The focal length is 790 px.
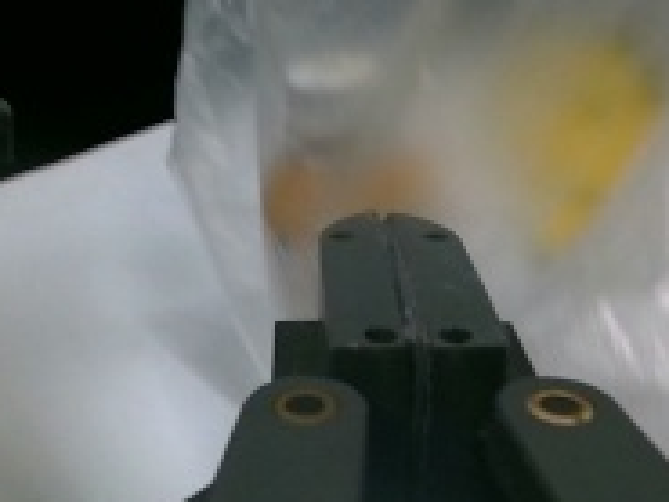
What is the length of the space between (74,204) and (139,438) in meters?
0.254

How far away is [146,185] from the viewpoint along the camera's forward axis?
56.5 centimetres

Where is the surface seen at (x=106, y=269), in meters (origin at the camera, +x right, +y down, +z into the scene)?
(-0.139, 0.011, 0.475)

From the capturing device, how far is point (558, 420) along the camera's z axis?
68 millimetres

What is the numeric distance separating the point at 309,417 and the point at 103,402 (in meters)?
0.327

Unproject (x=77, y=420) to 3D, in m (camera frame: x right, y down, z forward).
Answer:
(-0.120, 0.079, 0.366)

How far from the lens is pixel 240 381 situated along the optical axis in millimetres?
375

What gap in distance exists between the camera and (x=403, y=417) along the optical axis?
0.081 metres

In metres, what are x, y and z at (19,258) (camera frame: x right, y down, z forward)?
(-0.202, 0.004, 0.499)

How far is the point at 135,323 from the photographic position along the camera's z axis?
426 mm

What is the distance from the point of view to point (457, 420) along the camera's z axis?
8.0cm

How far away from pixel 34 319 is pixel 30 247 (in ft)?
0.281

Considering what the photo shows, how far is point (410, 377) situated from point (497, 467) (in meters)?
0.015

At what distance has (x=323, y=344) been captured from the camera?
8.7 cm

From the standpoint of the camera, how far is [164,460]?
0.339m

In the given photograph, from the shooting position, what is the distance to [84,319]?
0.434 metres
